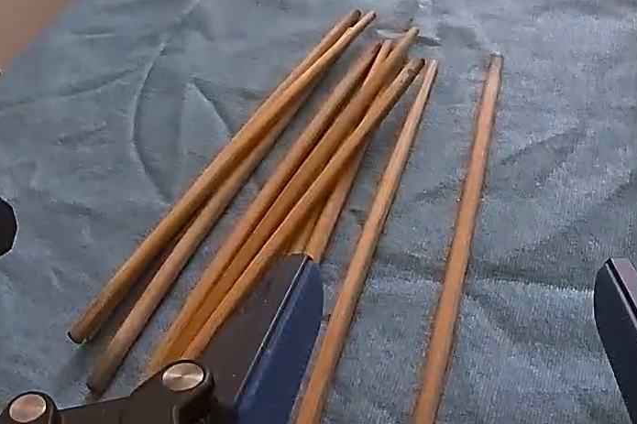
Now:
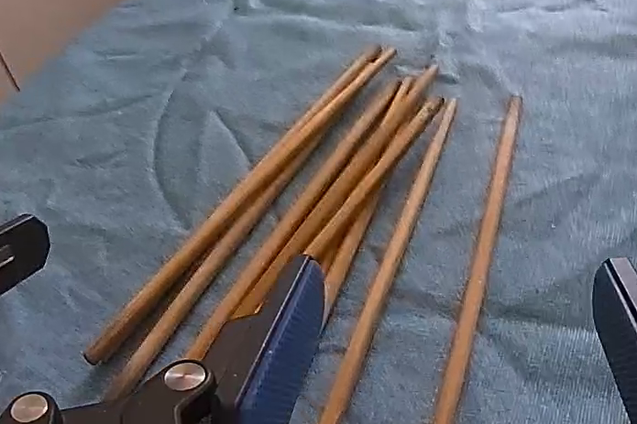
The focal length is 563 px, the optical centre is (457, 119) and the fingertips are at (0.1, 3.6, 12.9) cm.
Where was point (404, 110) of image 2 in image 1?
[384, 74]
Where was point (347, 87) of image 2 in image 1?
[327, 52]
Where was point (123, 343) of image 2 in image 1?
[107, 320]
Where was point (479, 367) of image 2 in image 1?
[467, 329]
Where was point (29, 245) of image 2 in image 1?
out of view
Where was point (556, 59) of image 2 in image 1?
[538, 18]
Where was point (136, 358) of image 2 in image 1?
[120, 334]
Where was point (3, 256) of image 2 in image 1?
out of view
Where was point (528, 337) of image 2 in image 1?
[516, 297]
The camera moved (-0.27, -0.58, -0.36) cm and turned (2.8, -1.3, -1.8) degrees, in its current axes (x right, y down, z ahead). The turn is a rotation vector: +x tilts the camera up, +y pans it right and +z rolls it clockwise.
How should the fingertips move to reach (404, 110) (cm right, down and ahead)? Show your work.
In image 1: (384, 74)
Lens distortion: too large to triangulate
Depth: about 30.1 cm
Right of the camera = (x - centre x) * depth / focal length = (404 - 457) * 30.1 / 563 = -2.8 cm
Down from the camera = (y - centre y) * depth / focal length = (110 - 119) * 30.1 / 563 = -0.5 cm
Offset = (right, down, depth) - fingertips = (-2.8, -0.5, 30.1) - (0.1, 3.6, 12.9) = (-2.9, -4.1, 17.2) cm
Between the fingers? no
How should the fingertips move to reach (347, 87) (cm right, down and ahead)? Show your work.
In image 1: (327, 52)
Lens distortion: small
Corrected for the turn = (327, 52) rotated by (-2.8, 1.3, 1.8) degrees = (343, 76)
Shift in y = 76 - 87 = -11 px
Pixels from centre = 76 - 119 = -43 px
Depth = (focal length * move down - pixels from centre * move ahead) / shift = (563 * (-0.58) - (-43) * (-0.36)) / (-11) = (-326.54 - 15.48) / (-11) = -342.02 / (-11) = 31.1 cm
Right of the camera = (x - centre x) * depth / focal length = (347 - 457) * 31.1 / 563 = -6.1 cm
Down from the camera = (y - centre y) * depth / focal length = (87 - 119) * 31.1 / 563 = -1.8 cm
Offset = (right, down, depth) - fingertips = (-6.1, -1.8, 31.1) - (0.1, 3.6, 12.9) = (-6.2, -5.4, 18.2) cm
Between the fingers? no
